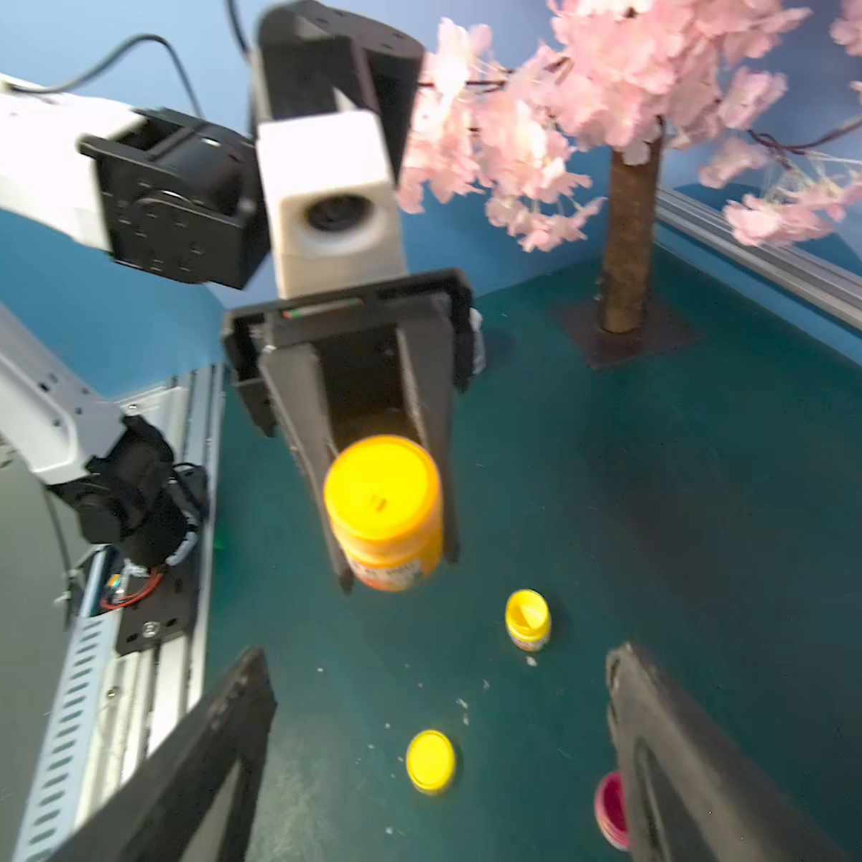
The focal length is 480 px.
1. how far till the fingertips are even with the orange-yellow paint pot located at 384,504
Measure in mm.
Close to 43 millimetres.
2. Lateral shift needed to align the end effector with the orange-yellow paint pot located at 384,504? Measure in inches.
For the orange-yellow paint pot located at 384,504: 0.5 inches left.
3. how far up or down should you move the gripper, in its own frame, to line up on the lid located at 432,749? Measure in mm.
The gripper's vertical error to the lid located at 432,749, expressed in its own frame, is 272 millimetres down.
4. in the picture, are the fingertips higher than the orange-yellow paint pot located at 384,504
No.
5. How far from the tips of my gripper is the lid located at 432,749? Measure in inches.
12.1 inches.
